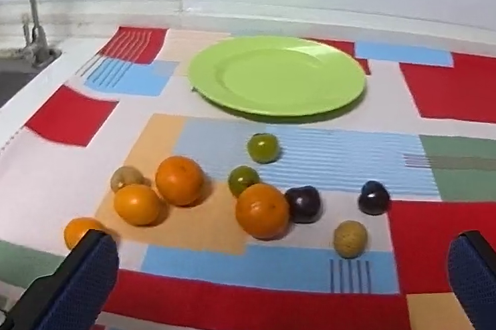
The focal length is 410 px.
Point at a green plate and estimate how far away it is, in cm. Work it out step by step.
Position in the image: (263, 75)
Endpoints: (188, 76), (364, 76)
Apparent size = 364 - 188 = 176 px
Physical size ≈ 21.8 cm
Depth = focal length × physical size / apparent size = 410 × 21.8 / 176 = 50.8 cm
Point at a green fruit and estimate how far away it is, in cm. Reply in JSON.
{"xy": [263, 147], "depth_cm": 37.4}
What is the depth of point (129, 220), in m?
0.293
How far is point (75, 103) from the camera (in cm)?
44.2
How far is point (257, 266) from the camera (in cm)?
28.0
